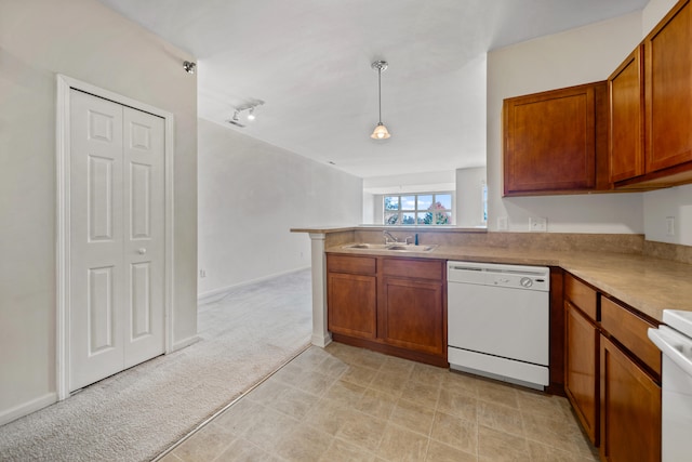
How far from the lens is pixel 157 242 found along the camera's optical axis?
2230 mm

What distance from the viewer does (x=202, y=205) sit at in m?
3.93

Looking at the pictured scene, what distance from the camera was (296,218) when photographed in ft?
19.6

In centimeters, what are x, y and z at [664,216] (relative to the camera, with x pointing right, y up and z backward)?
(205, 9, -172)

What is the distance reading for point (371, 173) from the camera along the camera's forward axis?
28.0 feet

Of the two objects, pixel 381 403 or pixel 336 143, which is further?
pixel 336 143

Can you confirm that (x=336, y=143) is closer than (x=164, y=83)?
No

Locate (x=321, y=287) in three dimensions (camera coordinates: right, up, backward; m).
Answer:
(-0.23, -0.52, -2.48)

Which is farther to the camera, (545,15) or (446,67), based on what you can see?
(446,67)

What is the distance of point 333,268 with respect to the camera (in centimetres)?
242

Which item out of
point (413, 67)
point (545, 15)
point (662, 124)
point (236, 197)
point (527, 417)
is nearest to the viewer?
point (662, 124)

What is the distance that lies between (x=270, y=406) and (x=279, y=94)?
3148 mm

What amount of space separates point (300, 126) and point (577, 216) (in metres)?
3.69

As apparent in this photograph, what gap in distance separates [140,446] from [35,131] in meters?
1.91

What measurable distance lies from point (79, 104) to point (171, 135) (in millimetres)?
578

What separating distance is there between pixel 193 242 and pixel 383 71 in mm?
2517

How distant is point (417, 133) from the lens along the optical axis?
4.62 meters

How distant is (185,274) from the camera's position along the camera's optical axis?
2.44 m

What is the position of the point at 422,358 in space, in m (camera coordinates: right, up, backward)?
(0.62, -1.04, -2.17)

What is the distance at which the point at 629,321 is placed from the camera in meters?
0.96

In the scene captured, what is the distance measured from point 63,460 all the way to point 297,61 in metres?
3.14

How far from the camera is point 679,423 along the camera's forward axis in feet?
2.34

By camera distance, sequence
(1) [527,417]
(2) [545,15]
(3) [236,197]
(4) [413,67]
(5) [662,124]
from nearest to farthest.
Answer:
1. (5) [662,124]
2. (1) [527,417]
3. (2) [545,15]
4. (4) [413,67]
5. (3) [236,197]
